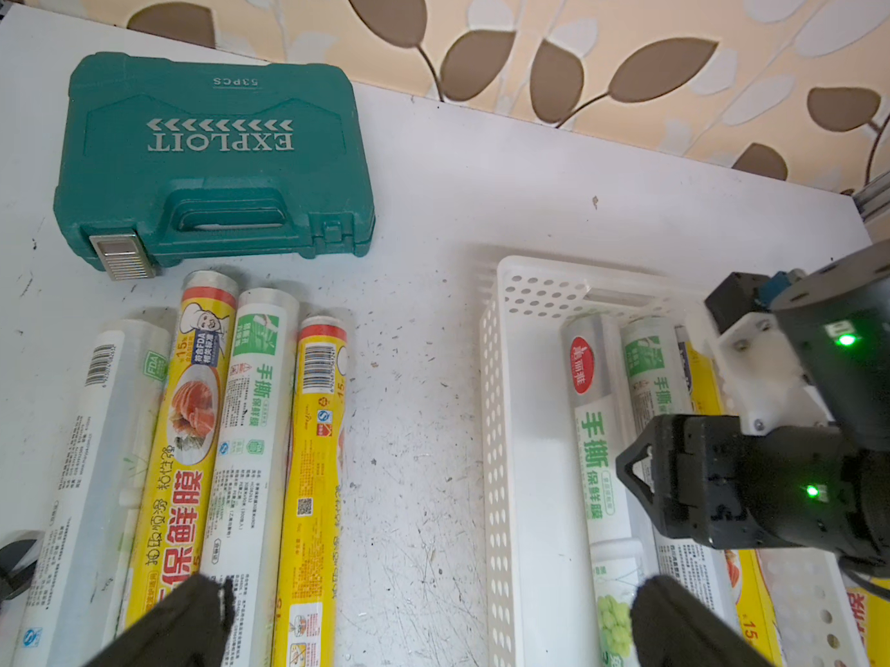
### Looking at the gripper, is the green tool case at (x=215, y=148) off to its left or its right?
left

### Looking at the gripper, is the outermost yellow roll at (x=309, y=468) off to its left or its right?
left

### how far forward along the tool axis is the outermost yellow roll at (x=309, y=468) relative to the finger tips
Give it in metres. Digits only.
0.175

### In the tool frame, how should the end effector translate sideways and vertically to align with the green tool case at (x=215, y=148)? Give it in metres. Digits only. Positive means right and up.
(-0.185, 0.068)

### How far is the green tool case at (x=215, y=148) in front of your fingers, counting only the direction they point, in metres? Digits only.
0.343

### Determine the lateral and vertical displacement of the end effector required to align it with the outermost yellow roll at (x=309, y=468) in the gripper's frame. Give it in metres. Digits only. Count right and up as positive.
(-0.086, -0.118)

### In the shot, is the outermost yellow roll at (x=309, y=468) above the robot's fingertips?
yes

